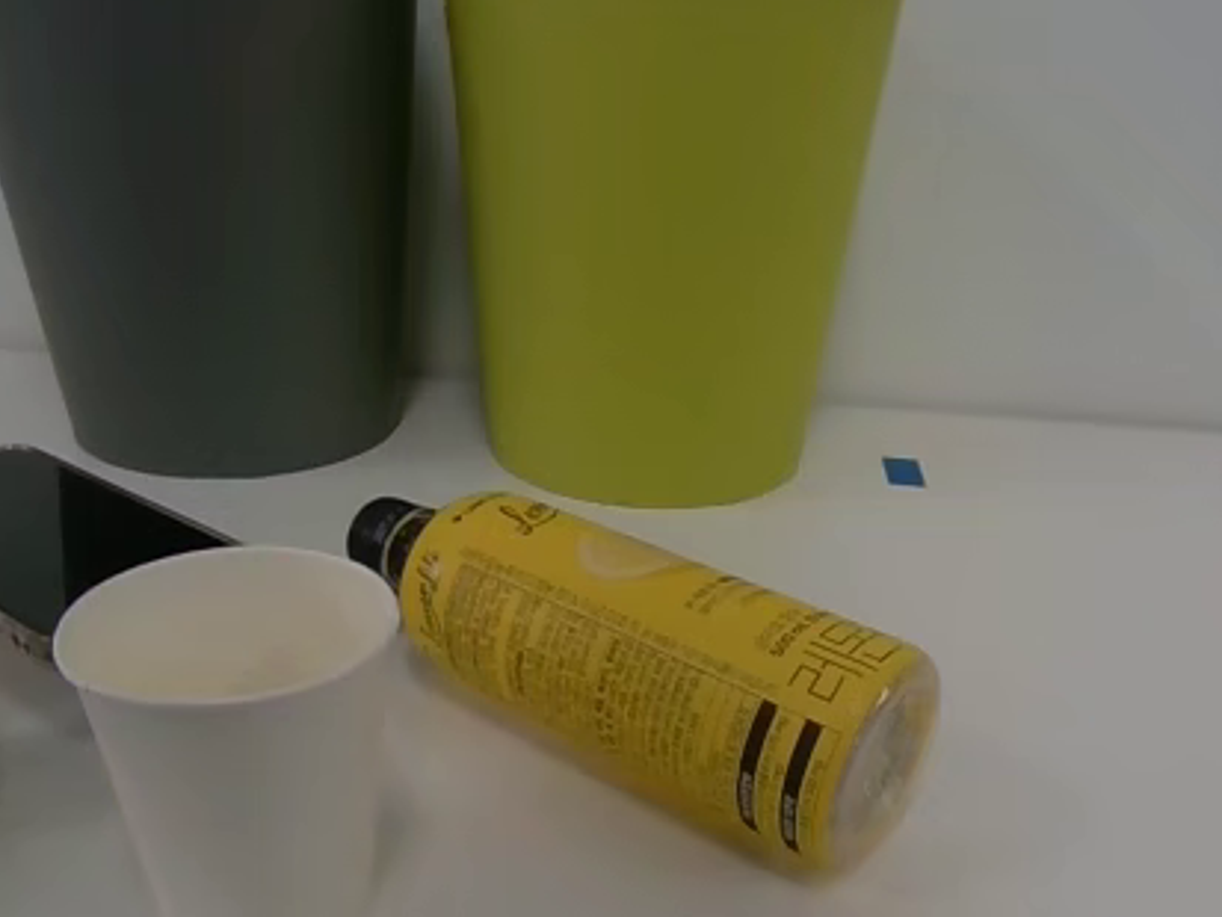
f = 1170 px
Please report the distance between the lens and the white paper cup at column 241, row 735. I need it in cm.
23.4
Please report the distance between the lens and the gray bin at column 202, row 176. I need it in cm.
45.5
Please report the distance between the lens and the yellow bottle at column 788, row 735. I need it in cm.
28.9
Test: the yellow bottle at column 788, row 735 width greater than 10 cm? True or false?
False
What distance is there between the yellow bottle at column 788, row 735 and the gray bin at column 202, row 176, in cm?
34.0
